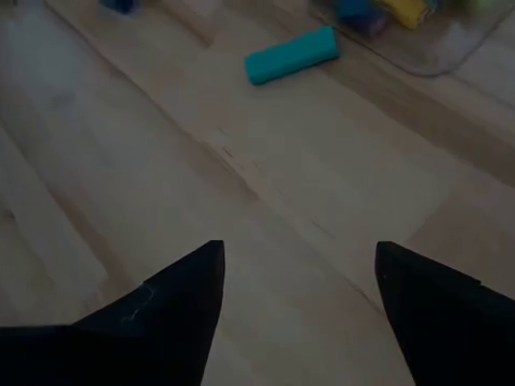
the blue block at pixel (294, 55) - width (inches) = 1.0
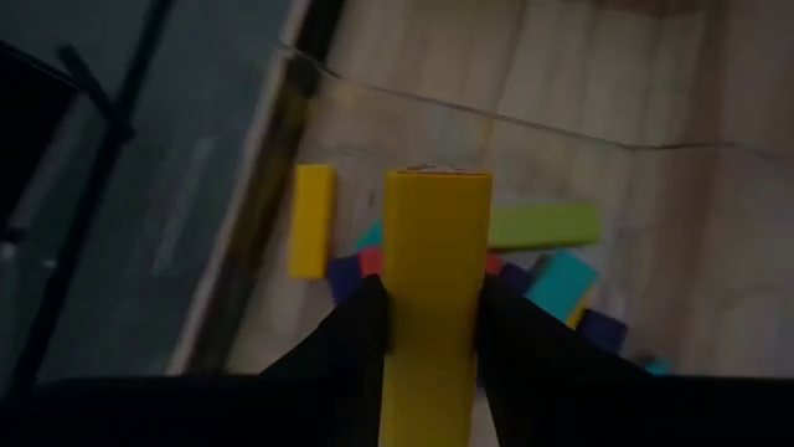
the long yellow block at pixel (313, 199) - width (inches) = 1.0
